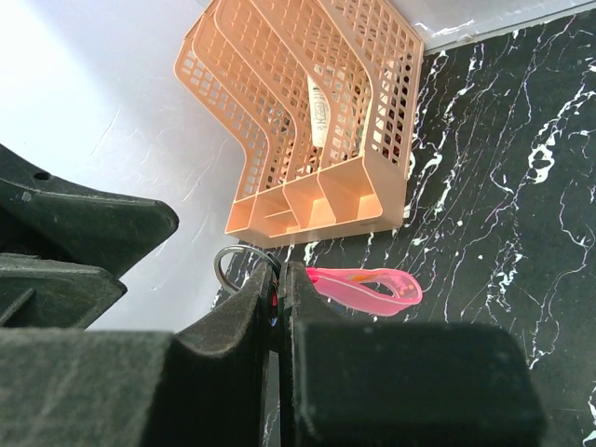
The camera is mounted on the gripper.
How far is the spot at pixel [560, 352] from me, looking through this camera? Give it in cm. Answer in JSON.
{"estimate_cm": 29.8}
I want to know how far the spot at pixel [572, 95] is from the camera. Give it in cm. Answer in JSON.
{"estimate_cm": 36.7}
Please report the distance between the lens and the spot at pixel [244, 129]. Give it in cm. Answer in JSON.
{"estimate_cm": 72.0}
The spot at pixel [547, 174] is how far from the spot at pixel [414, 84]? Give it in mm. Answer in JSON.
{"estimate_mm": 258}
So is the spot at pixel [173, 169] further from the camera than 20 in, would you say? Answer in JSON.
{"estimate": true}
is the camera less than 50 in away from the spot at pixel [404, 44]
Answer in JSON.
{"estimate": true}
